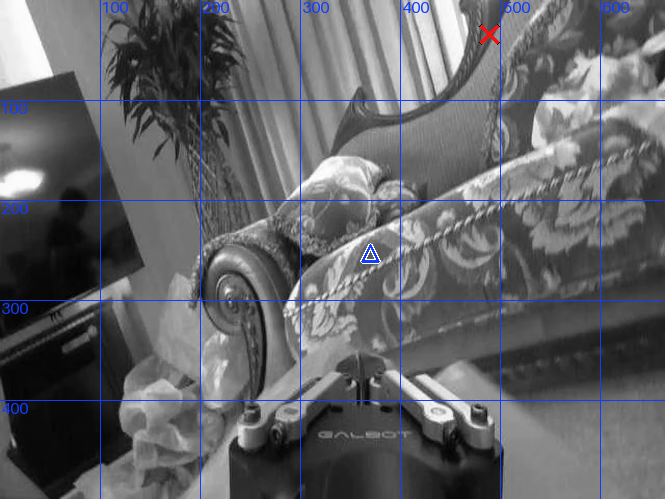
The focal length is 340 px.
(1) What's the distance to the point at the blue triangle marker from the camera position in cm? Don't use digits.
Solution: Eighty-six centimetres.
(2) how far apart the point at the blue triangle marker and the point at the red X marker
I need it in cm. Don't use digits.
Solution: One hundred thirteen centimetres.
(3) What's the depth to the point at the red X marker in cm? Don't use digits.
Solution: One hundred forty-nine centimetres.
